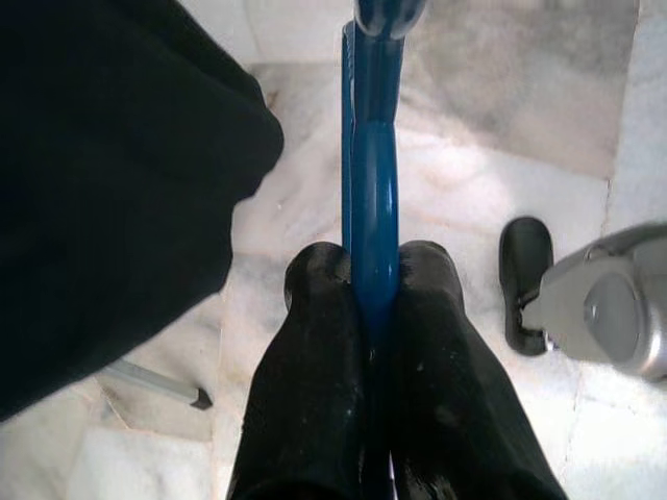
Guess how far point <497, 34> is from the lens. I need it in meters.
Approximately 0.583 m
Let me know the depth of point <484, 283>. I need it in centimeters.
Approximately 59.8 cm
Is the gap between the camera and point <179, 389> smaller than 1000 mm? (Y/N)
Y
